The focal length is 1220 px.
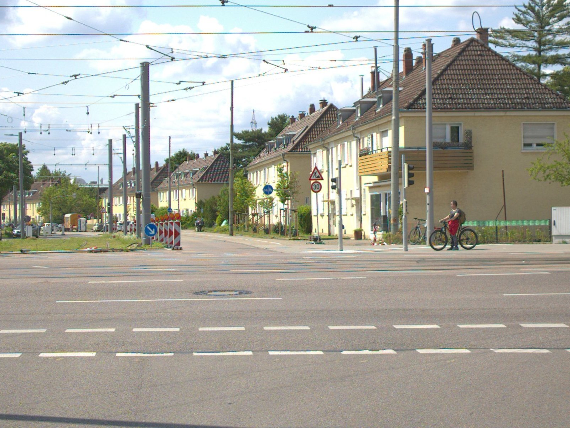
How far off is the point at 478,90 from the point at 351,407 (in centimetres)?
5272

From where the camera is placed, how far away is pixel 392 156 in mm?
59282

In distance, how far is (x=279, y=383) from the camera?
979 cm

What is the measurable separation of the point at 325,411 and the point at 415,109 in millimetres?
50817

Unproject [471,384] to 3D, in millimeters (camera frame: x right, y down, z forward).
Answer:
(1495, 1360, 9827)

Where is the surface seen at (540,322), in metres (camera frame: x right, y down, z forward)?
(2.90, 1.23, 13.90)

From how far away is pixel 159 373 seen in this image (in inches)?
401

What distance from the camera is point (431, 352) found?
11391 millimetres

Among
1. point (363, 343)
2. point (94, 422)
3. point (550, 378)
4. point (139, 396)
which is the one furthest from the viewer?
point (363, 343)

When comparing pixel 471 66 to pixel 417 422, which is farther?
pixel 471 66

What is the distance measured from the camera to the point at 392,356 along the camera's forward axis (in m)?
11.3

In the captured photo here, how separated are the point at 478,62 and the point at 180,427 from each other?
5525cm

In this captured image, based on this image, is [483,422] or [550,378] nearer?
[483,422]

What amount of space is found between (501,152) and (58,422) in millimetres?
53223

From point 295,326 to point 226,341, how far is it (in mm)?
1275

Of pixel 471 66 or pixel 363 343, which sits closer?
pixel 363 343

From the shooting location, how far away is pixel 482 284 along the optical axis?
18.3 meters

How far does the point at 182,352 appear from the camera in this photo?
11.4 metres

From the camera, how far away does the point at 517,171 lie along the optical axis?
196 feet

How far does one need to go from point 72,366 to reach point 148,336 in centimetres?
209

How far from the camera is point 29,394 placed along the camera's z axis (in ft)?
30.2

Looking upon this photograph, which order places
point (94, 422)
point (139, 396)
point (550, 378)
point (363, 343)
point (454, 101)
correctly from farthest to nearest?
point (454, 101) → point (363, 343) → point (550, 378) → point (139, 396) → point (94, 422)

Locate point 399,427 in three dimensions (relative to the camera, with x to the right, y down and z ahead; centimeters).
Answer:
(77, 141, 816)
